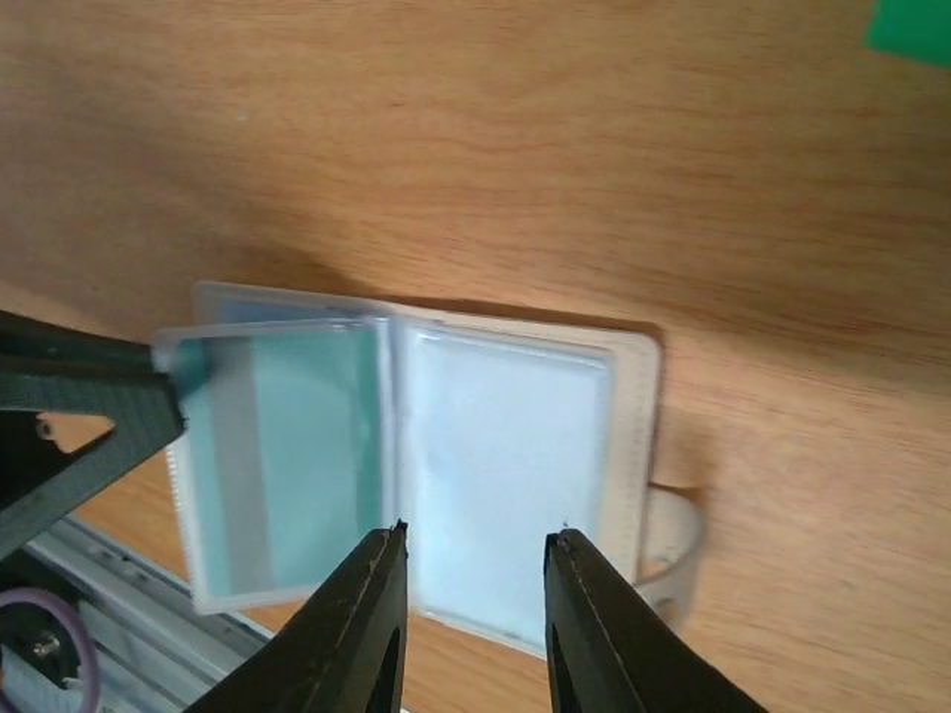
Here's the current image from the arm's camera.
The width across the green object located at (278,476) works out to six centimetres.
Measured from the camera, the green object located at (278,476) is eighteen centimetres away.
